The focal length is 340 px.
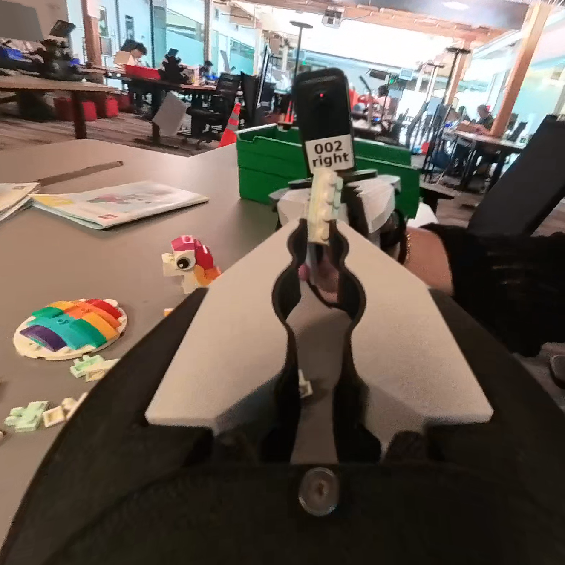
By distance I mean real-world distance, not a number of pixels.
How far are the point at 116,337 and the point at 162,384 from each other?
20.2 centimetres

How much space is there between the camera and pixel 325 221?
0.14 metres

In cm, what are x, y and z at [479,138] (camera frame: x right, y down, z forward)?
(235.5, -172.5, 371.0)

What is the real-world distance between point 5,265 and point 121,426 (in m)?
0.33

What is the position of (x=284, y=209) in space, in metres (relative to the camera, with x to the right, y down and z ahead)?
(0.003, -0.043, 0.198)

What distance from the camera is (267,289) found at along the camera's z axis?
0.10 meters

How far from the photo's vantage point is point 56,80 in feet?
9.60

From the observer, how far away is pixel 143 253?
370mm

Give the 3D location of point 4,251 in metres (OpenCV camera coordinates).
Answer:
(-0.250, -0.032, 0.346)

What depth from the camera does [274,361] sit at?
7.7cm

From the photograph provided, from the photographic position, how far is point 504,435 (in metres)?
0.06

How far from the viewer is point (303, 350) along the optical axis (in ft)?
0.87

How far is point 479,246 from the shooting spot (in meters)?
0.33

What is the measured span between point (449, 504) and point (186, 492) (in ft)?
0.12

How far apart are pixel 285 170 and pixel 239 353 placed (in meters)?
0.47

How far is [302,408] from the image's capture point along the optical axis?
8.68 inches

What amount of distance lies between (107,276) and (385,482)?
32.6cm

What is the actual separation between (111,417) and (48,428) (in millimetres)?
164
